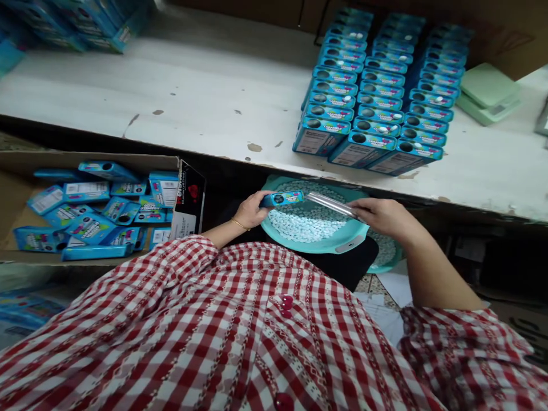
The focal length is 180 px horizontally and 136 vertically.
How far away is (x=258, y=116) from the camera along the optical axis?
404 millimetres

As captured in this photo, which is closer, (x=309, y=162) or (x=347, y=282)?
(x=309, y=162)

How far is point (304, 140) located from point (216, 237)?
0.986 ft

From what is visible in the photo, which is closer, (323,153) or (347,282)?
(323,153)

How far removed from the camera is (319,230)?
1.862 ft

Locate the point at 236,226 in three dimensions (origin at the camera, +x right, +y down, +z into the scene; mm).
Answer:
(-77, 56, 363)

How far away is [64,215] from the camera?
482mm

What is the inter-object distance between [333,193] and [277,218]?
211 mm

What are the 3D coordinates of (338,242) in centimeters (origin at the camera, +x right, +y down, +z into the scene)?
(17.5, 13.2, 49.4)

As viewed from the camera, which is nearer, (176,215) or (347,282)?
(176,215)

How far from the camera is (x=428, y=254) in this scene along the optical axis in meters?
0.242

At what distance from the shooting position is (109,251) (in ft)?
1.235

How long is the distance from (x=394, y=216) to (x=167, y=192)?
47.9 centimetres

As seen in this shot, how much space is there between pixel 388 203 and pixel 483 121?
447 millimetres

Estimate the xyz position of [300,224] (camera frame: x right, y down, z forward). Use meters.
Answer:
(0.082, 0.077, 0.565)

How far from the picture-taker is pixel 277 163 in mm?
382

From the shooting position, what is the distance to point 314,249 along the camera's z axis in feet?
1.524

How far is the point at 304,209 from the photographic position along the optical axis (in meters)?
0.582

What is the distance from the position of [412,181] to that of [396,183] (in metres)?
0.038

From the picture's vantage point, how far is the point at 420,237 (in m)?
0.251

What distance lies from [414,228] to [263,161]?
0.307 meters
